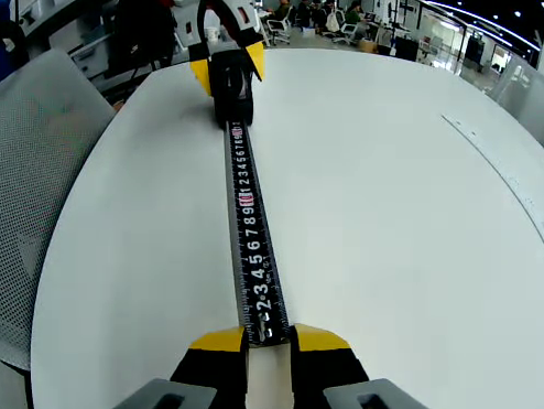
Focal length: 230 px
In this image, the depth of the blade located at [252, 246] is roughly 5.8 inches.
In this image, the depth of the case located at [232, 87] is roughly 9.1 inches.
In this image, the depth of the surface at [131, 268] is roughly 5.9 inches.
